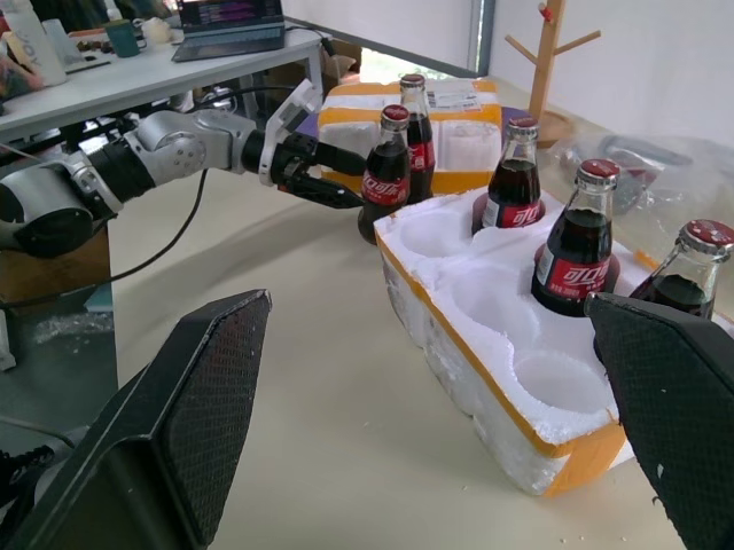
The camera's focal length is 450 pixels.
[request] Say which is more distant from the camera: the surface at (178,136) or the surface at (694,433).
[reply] The surface at (178,136).
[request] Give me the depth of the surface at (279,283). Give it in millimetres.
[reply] 515 mm.
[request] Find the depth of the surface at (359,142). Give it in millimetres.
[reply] 615 mm.
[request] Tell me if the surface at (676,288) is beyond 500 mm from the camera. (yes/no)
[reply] No.
